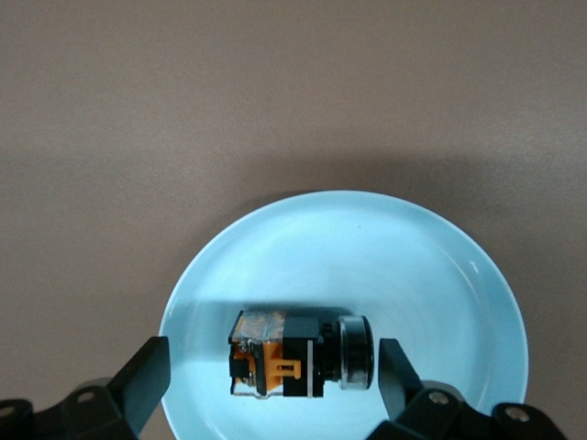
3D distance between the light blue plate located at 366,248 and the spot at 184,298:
95 millimetres
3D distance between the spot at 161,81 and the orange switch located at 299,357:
150 millimetres
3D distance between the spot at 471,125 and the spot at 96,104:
189 millimetres
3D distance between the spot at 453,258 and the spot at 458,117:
70 millimetres
